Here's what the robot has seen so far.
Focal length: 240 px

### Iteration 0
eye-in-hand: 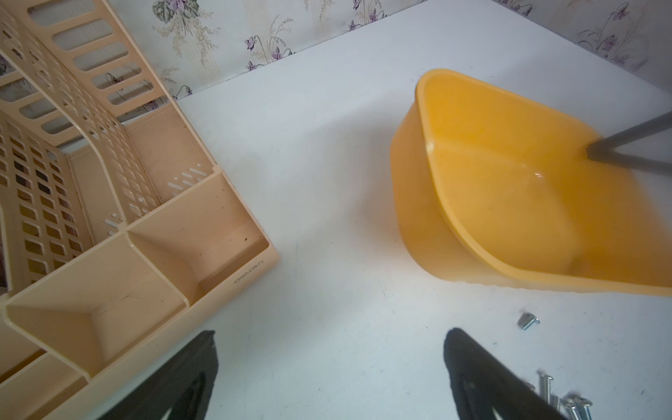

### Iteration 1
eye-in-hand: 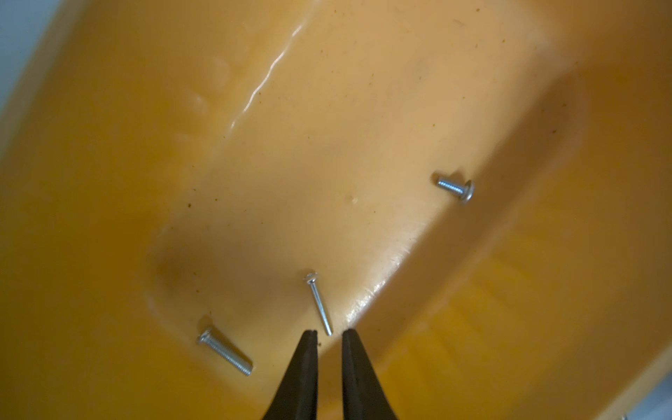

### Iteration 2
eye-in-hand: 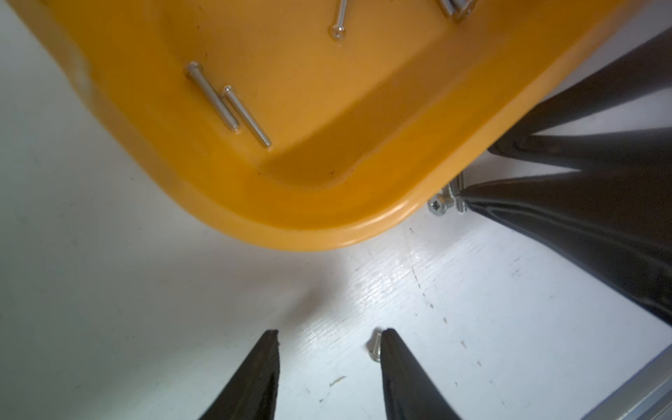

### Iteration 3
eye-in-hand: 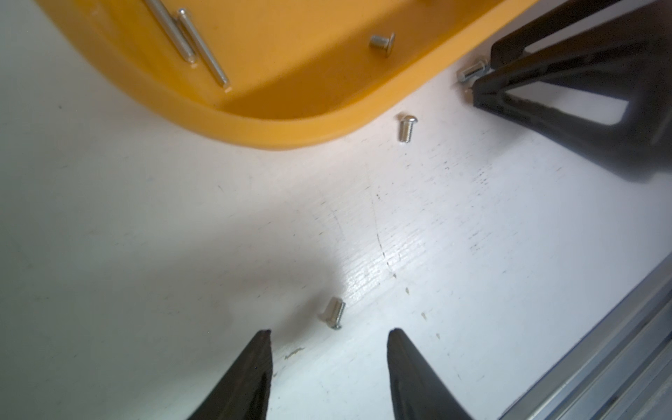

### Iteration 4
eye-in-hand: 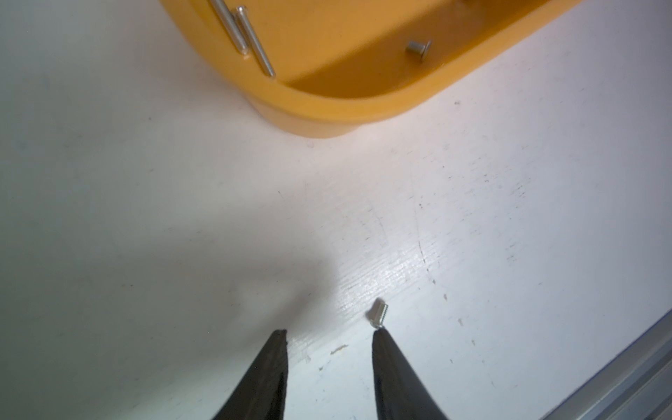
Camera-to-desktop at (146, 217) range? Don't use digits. Eleven centimetres.
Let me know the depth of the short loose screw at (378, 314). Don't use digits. Fourteen centimetres.
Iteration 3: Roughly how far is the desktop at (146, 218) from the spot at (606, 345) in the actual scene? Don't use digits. Thirty-one centimetres.
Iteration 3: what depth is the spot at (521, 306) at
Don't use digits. Sixteen centimetres.
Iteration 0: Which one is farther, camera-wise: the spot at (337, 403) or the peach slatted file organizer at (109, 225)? The peach slatted file organizer at (109, 225).
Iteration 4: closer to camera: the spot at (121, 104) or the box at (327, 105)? The box at (327, 105).
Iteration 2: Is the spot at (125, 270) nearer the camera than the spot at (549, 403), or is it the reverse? The spot at (125, 270).
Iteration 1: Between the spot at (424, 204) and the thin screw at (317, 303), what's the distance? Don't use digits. Seven centimetres.
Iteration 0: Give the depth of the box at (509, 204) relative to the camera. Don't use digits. Twenty-eight centimetres.
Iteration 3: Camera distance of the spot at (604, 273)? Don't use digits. Eighteen centimetres.
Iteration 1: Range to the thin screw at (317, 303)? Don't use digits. Twelve centimetres.
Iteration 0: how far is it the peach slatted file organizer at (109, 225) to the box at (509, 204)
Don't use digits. Forty-eight centimetres.
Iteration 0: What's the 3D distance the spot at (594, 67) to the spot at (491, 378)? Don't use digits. Fifty-nine centimetres.
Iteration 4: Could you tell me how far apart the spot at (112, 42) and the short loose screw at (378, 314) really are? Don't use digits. Nineteen centimetres.
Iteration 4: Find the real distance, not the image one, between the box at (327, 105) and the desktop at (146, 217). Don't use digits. Eleven centimetres.
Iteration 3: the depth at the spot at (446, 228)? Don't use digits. Fourteen centimetres.
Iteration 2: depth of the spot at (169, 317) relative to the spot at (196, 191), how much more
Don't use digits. Six centimetres.
